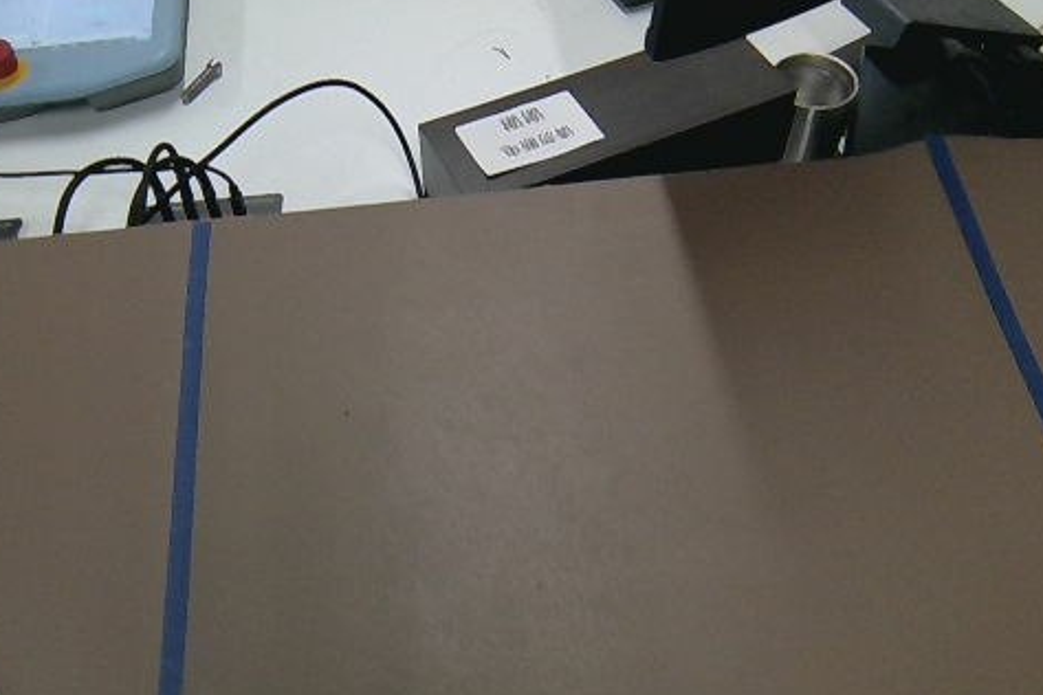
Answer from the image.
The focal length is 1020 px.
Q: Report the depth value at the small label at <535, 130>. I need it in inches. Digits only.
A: 24.8
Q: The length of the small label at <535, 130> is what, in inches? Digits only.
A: 3.1
